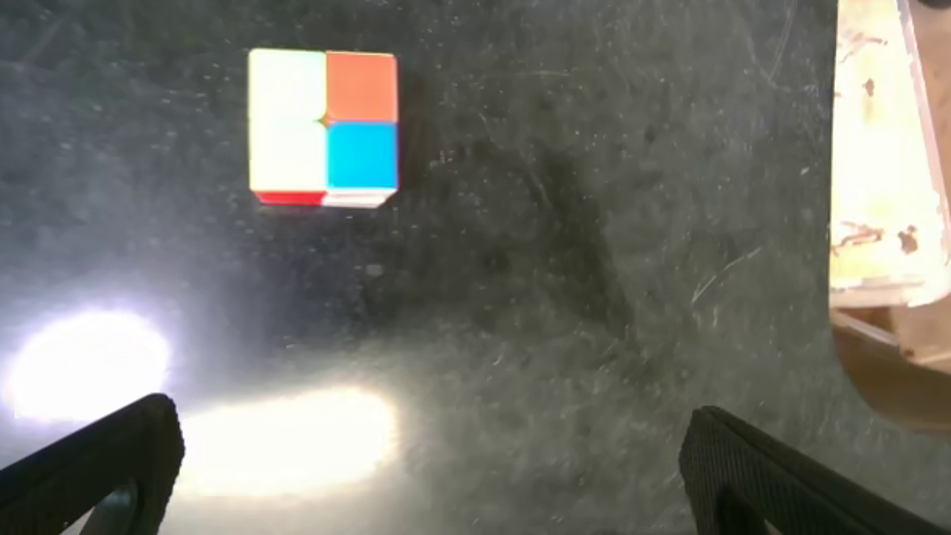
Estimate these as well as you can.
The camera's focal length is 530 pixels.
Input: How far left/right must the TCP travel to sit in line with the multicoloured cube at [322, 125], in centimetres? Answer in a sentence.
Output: Lining my fingers up with the multicoloured cube at [322, 125] takes a sideways move of 4.1 centimetres to the left.
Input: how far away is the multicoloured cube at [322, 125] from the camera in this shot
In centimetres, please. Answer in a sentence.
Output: The multicoloured cube at [322, 125] appears at a camera distance of 18.6 centimetres.
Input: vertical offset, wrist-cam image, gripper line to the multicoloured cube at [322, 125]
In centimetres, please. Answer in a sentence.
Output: According to the wrist camera, the multicoloured cube at [322, 125] sits relative to the claw's center line at 2.4 centimetres up.
